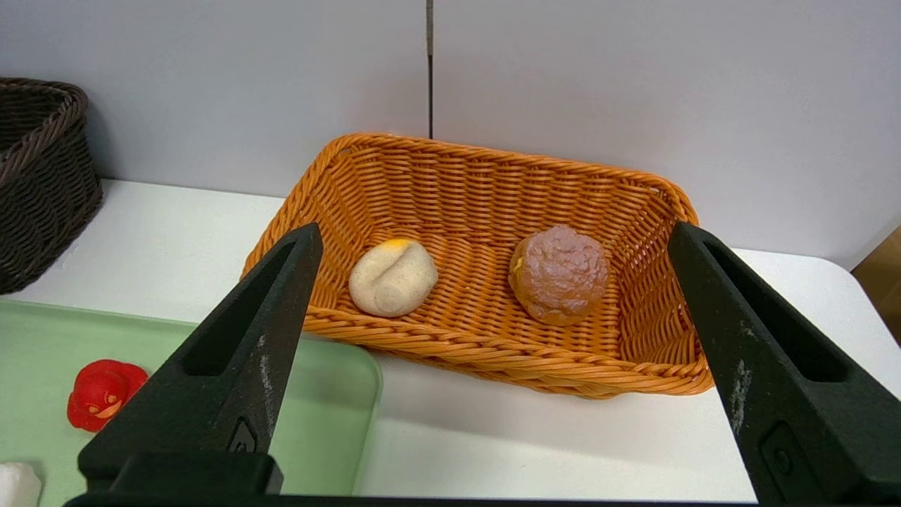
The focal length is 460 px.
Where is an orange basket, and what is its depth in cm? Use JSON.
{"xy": [493, 359], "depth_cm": 25.7}
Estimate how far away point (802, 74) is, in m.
0.32
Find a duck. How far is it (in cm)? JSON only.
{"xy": [101, 393], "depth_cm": 28.1}
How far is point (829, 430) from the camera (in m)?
0.07
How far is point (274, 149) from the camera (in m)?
0.43
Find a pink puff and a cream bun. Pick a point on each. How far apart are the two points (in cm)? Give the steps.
Pink puff: pixel (560, 273), depth: about 32.5 cm
Cream bun: pixel (393, 276), depth: about 33.6 cm
Difference across the image: about 12.0 cm
Depth difference = 33.6 - 32.5 = 1.1 cm
Total distance = sqrt(difference across the image^2 + depth difference^2) = sqrt(12.0^2 + 1.1^2) = 12.1 cm
